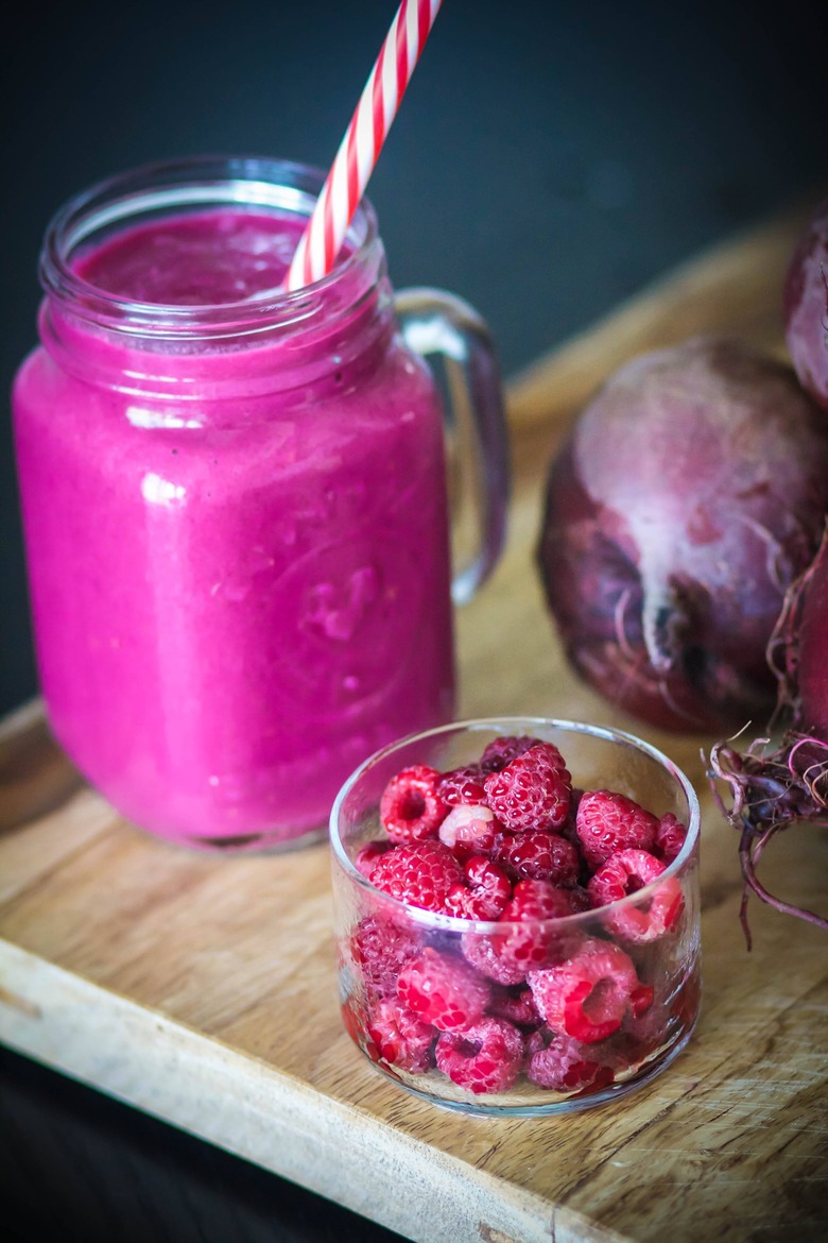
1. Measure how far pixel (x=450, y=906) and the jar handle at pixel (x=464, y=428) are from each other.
They're about 0.161 m apart.
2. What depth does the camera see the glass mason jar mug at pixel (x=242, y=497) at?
It's about 0.434 m away.
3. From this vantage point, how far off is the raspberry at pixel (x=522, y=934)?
Around 0.386 m.
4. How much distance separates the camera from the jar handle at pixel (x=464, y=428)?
Looks like 0.529 m.
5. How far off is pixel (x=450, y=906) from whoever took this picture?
0.398 m or so.
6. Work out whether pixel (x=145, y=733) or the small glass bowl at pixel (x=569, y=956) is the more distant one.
Pixel (x=145, y=733), by depth.
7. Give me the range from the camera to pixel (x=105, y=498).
Looks like 0.443 m.
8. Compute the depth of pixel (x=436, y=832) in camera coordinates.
That's 0.422 m.
